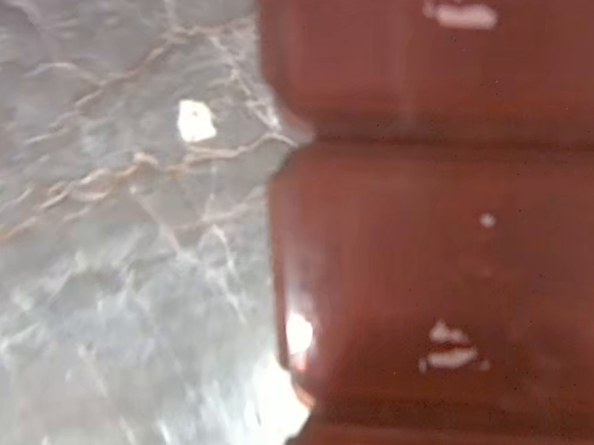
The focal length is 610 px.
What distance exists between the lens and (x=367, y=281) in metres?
0.061

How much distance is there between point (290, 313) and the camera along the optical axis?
6.6 centimetres

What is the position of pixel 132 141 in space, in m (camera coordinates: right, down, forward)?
(-0.028, -0.014, 0.123)

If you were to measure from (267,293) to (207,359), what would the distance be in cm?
1.9

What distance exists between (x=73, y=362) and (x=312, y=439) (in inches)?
3.25

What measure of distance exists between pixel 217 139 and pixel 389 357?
6.5cm

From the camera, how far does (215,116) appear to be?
0.117 meters

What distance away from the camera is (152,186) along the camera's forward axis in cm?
12.4

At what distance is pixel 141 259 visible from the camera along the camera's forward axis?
0.418 ft

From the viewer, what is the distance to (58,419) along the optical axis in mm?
142

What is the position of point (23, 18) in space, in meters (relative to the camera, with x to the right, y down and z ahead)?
(-0.046, -0.034, 0.125)

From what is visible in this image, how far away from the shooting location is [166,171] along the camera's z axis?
0.400 feet

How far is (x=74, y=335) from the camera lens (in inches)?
5.35

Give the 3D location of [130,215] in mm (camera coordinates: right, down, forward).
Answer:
(-29, -1, 126)

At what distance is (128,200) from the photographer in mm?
126
